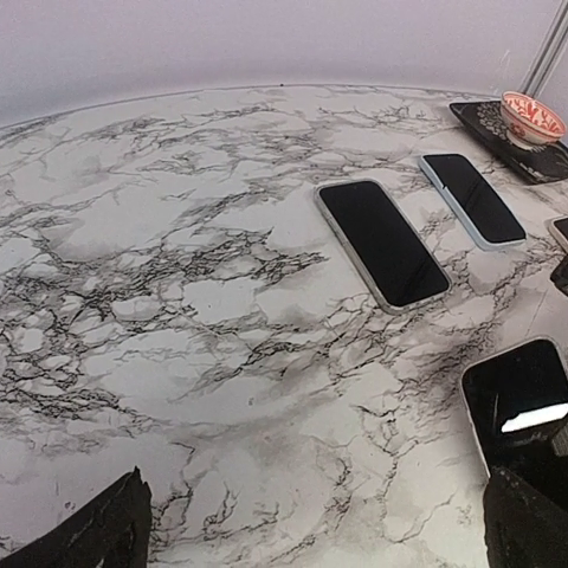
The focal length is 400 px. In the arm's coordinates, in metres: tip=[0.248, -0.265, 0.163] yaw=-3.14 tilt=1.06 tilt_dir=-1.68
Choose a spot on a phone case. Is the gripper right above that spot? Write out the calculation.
Phone case: at (483, 243)
Where the gripper would land: (270, 522)
Error right in the picture ≈ 0.206 m
Error up in the picture ≈ 0.254 m
Picture right, in the arm's axes = (cos(yaw), sin(yaw)) = (cos(-3.14), sin(-3.14)) = (-1.000, -0.002)
Picture up, in the arm's axes = (-sin(yaw), cos(yaw)) = (0.002, -1.000)
Move = error right × picture right + error up × picture up = 0.206 × (-1.000, -0.002) + 0.254 × (0.002, -1.000) = (-0.205, -0.254) m
Target = tip + move = (0.248, -0.265) + (-0.205, -0.254) = (0.043, -0.519) m
Distance to move = √((-0.205)² + (-0.254)²) = 0.326 m
Lined up (within 0.02 m)? 0.326 ≥ 0.02, so no
